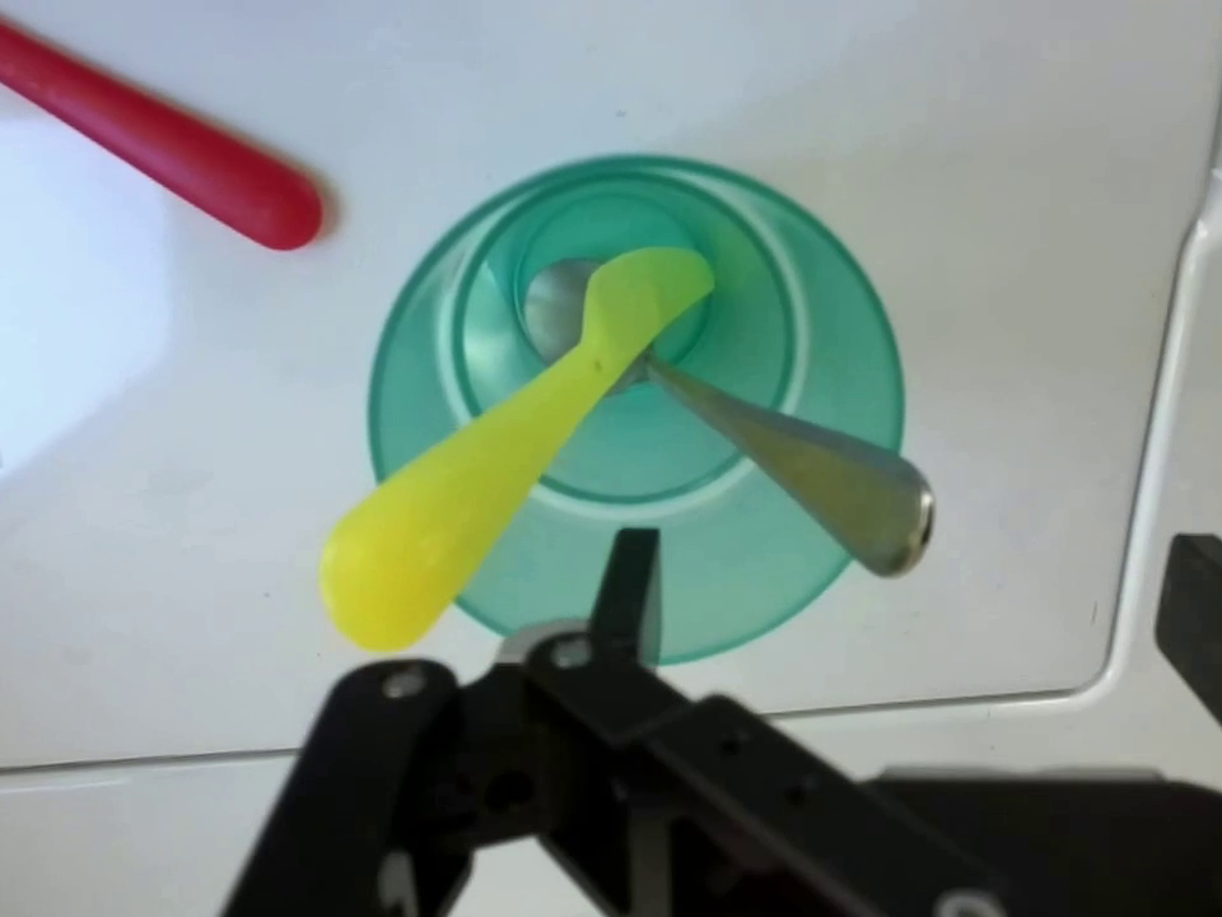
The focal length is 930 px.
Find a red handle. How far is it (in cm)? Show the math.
Pixel: (239, 186)
Edge pixels: (98, 142), (129, 87)
Size in pixels = sqrt((129 - 98)^2 + (142 - 87)^2) = 63 px
True size: about 1.6 cm
Depth = focal length * true size / size in pixels = 930 * 1.6 / 63 = 23.6 cm
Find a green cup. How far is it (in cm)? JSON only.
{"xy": [788, 335], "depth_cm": 29.2}
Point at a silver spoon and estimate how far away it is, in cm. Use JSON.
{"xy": [856, 485], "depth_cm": 15.8}
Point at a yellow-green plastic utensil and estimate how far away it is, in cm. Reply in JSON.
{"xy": [409, 545], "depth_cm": 13.9}
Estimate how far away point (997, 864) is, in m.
0.082
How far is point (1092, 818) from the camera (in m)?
0.090
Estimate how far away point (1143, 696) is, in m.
0.365
